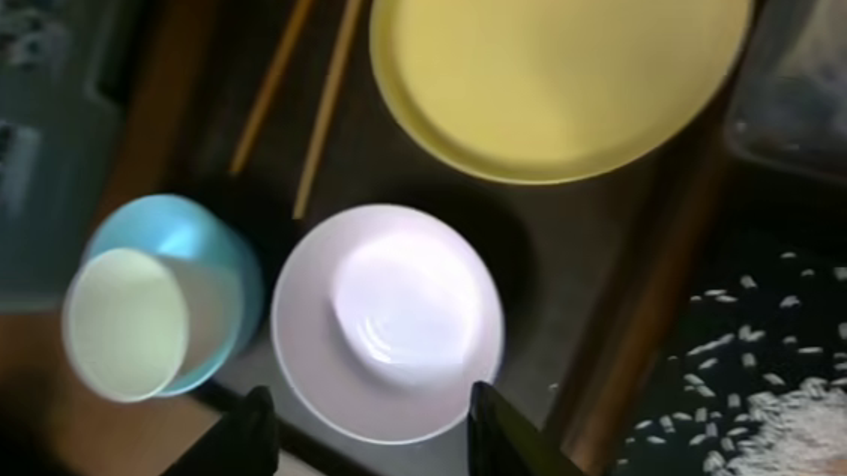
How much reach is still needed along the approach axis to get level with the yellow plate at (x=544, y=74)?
Approx. 21.3 cm.
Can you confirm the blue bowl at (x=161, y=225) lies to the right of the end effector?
No.
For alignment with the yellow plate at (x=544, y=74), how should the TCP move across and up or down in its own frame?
Right 10.0 cm; up 4.7 cm.
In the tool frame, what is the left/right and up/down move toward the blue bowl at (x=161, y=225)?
Left 13.1 cm; down 4.7 cm.
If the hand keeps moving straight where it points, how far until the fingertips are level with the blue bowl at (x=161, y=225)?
Approx. 21.8 cm.
